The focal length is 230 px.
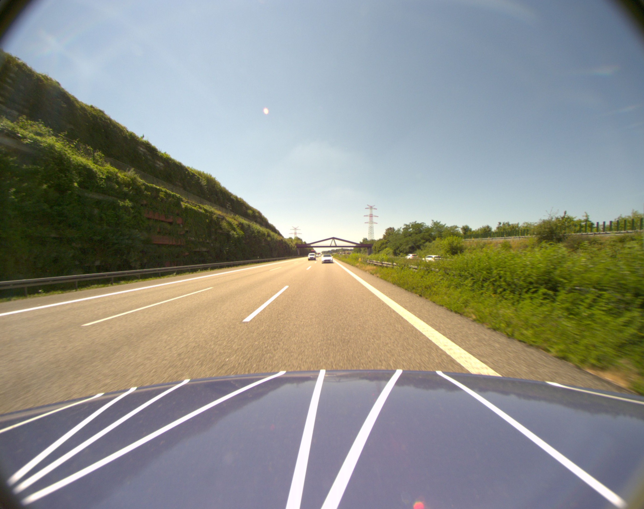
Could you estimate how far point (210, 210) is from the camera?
34088mm

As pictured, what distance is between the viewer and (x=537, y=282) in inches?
192

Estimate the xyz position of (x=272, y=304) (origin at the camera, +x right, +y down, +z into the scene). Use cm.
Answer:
(-171, 159, 762)

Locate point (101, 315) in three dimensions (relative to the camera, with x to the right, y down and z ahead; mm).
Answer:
(-6665, 1750, 6797)

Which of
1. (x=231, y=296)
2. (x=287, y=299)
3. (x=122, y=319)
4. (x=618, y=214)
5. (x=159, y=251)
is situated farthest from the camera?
(x=618, y=214)

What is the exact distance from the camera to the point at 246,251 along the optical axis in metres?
44.5

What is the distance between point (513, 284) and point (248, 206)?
70904mm

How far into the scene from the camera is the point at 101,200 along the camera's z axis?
1695 centimetres

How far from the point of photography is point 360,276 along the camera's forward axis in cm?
1510

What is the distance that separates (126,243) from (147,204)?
233 inches

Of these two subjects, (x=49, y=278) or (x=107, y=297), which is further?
(x=49, y=278)

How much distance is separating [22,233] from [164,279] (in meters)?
7.09

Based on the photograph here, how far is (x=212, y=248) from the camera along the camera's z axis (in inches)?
1272

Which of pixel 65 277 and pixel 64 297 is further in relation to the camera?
pixel 65 277

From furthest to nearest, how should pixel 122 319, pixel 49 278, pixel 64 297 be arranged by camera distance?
pixel 49 278
pixel 64 297
pixel 122 319

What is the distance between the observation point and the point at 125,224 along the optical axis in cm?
1834

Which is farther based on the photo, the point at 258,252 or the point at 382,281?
the point at 258,252

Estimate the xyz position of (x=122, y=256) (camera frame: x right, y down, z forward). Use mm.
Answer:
(-15954, -14, 17927)

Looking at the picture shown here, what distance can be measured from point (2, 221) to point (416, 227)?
77851mm

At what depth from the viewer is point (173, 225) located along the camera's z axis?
984 inches

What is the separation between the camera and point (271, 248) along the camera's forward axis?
66.1m

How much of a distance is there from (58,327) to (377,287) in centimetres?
1030

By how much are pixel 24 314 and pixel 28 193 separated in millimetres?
10345
